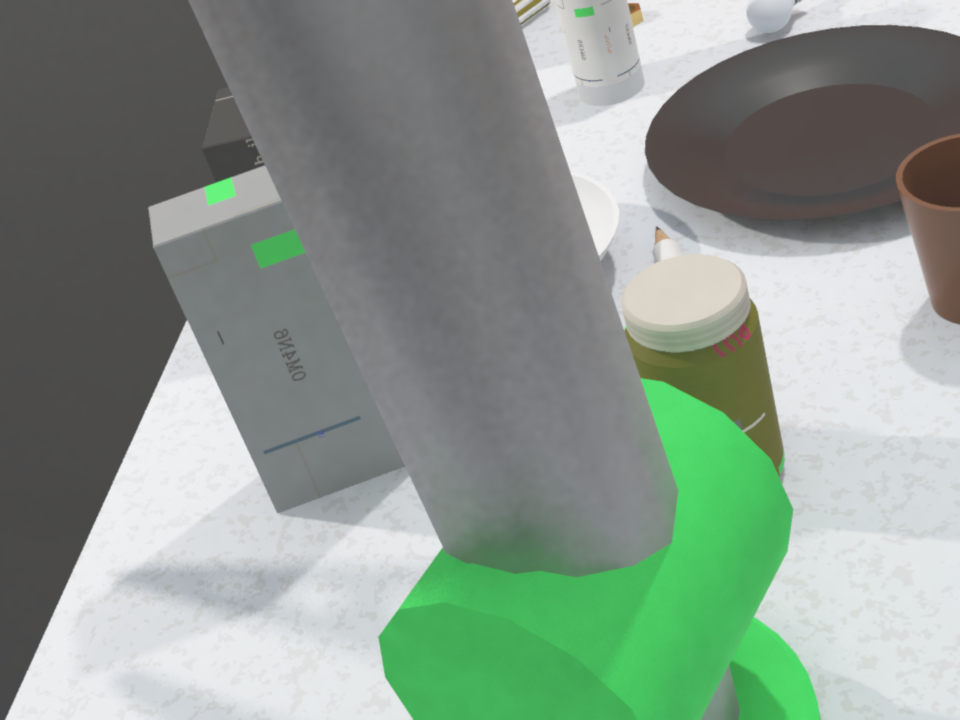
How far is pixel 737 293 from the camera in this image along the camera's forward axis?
0.653m

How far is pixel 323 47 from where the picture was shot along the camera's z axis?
1.251ft

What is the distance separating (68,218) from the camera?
2970 millimetres

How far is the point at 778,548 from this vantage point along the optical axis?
545 mm

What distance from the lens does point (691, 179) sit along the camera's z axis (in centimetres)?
91.5

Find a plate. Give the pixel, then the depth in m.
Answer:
[808, 122], 0.951 m

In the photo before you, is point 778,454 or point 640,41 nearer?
point 778,454

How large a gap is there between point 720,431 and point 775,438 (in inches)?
7.02

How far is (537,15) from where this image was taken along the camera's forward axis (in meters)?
1.186

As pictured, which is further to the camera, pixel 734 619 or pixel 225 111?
pixel 225 111

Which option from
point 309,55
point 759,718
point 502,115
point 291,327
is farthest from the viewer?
point 291,327

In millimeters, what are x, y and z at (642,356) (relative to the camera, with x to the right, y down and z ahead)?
(71, -2, 666)

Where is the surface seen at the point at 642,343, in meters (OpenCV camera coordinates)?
(0.070, -0.007, 0.662)

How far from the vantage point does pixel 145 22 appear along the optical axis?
3686 mm

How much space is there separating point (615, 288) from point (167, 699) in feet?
1.115

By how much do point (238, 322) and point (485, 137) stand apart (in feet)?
1.123

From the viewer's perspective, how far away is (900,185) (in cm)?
74.3

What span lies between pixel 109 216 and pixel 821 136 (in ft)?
7.226
